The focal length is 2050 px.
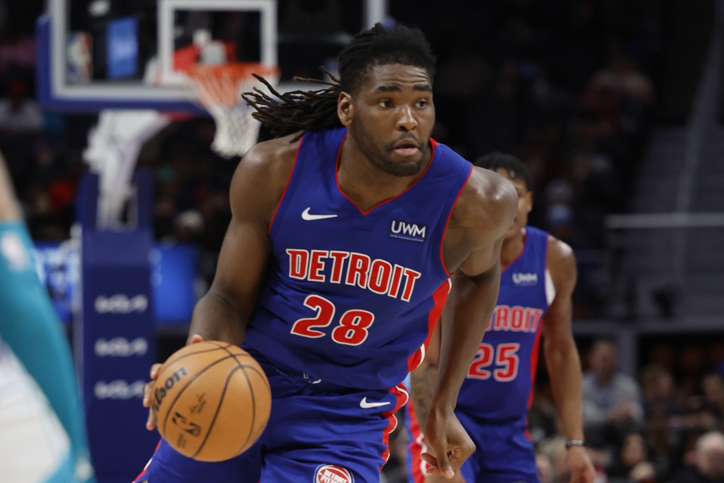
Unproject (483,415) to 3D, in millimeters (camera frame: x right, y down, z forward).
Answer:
(524, 751, 8828)

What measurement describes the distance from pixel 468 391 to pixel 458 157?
2.36m

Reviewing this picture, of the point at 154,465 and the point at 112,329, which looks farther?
the point at 112,329

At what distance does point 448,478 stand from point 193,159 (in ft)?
52.7

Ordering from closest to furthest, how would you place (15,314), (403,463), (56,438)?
(15,314) < (56,438) < (403,463)

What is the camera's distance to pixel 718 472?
48.2ft

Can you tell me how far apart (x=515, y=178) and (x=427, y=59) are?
262 cm

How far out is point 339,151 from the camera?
21.6 ft

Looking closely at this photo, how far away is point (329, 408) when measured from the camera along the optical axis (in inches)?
256

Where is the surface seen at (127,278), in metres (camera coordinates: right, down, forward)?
(-1.73, 0.28, 15.09)

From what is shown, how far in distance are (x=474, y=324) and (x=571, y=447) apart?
215cm

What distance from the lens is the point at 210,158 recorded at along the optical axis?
23.8m

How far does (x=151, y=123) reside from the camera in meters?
16.7

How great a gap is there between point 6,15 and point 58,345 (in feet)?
80.6

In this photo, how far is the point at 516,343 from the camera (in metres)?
8.89

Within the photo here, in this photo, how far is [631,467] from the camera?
50.2 feet

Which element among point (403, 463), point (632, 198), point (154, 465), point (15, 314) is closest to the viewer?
point (15, 314)

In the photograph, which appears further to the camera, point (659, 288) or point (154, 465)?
point (659, 288)

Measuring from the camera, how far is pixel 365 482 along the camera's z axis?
21.3ft

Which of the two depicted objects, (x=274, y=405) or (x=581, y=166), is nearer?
(x=274, y=405)

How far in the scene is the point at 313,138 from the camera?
6.71 meters

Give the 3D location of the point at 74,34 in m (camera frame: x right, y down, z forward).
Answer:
(-2.13, -1.53, 15.17)

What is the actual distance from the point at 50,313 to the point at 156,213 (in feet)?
59.1
